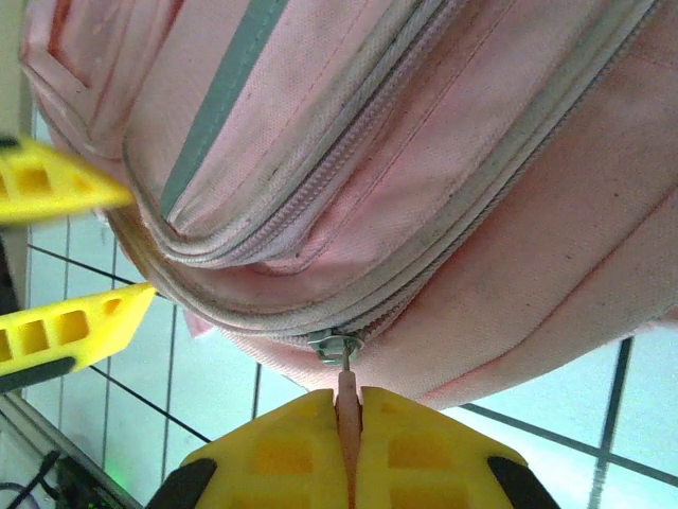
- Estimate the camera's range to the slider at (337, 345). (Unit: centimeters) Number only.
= 11.4
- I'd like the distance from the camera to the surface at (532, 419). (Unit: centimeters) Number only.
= 18.8
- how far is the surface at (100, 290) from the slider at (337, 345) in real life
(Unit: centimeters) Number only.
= 37.8
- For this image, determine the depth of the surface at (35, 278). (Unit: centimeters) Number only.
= 49.9
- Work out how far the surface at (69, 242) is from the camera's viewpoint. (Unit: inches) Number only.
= 17.6
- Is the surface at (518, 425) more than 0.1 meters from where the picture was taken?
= Yes
